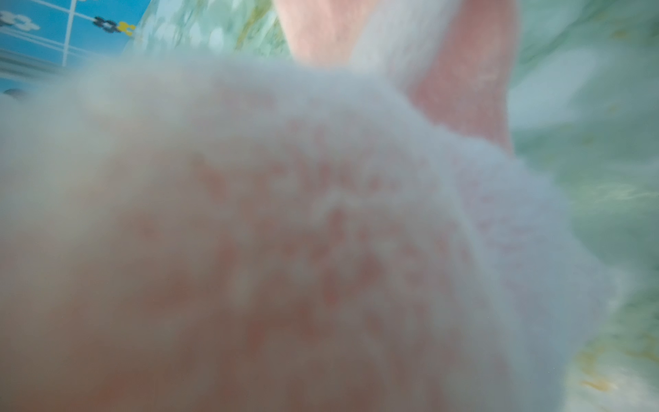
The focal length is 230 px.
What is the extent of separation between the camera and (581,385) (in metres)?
0.099

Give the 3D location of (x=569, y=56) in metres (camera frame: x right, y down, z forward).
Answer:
(0.098, -0.058, 0.097)

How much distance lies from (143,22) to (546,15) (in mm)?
552

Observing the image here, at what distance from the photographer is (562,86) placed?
9.9 centimetres

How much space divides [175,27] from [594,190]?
44.2cm

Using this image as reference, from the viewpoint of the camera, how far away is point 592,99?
0.094m

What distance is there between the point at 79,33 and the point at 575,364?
0.871 meters

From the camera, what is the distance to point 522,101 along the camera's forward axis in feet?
0.350

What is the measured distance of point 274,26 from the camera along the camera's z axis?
19.6cm

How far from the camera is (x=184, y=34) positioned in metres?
0.293

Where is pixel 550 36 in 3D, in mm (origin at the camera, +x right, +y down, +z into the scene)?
(92, -68, 100)

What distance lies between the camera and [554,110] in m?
0.101

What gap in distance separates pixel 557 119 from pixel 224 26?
28.8 cm

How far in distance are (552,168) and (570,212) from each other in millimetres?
19

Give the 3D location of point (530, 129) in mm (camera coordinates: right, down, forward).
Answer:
(87, -31, 105)

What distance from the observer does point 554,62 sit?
10.0 centimetres

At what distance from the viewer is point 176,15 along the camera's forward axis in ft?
0.996
